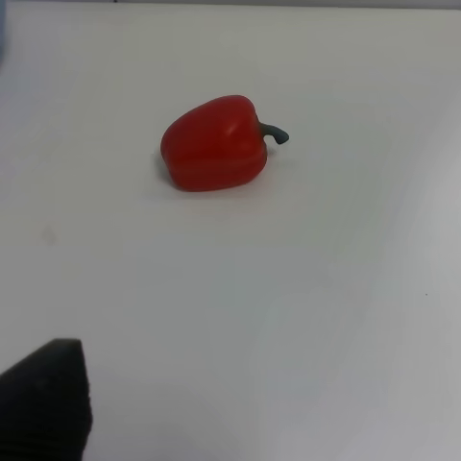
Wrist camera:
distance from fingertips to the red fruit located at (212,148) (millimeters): 361
